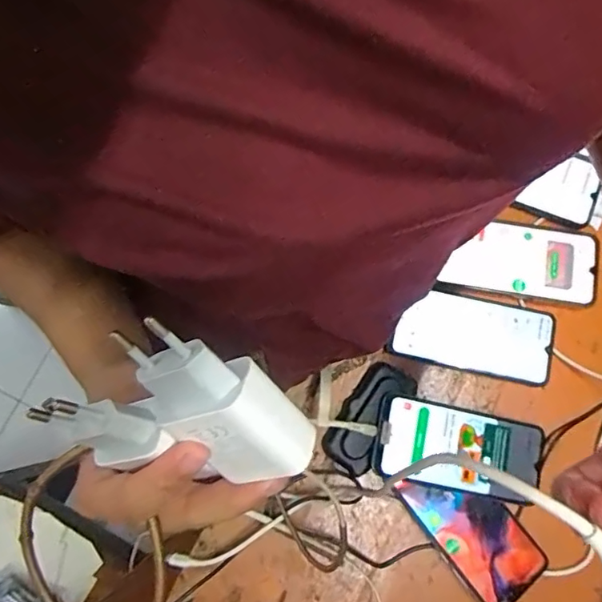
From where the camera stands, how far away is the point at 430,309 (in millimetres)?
533

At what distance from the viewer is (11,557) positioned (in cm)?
93.7

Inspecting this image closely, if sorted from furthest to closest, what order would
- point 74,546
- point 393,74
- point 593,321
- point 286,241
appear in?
point 74,546 → point 593,321 → point 286,241 → point 393,74

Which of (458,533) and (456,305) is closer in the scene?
(458,533)

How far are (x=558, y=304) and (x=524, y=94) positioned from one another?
0.391 m

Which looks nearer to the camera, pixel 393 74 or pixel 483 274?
pixel 393 74

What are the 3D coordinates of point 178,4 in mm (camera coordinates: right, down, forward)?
(-39, -95, 167)

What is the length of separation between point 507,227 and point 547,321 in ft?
0.345

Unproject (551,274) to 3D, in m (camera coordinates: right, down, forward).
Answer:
(0.257, -0.028, 0.532)

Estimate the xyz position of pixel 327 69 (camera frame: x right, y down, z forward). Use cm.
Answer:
(0.9, -8.3, 18.6)

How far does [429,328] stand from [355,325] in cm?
22.5

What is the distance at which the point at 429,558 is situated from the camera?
486mm

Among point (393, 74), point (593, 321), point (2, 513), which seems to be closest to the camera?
point (393, 74)

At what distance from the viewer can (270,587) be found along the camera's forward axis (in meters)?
0.479

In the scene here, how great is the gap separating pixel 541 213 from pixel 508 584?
1.199ft

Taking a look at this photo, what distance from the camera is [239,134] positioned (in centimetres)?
19.2

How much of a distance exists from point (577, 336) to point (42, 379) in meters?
1.357

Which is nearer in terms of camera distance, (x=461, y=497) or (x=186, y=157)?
(x=186, y=157)

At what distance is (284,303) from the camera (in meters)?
0.245

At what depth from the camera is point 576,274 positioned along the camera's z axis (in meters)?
0.530

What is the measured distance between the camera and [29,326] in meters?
1.692

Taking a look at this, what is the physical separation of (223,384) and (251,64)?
0.367 feet

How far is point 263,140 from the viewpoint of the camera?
19.5 cm
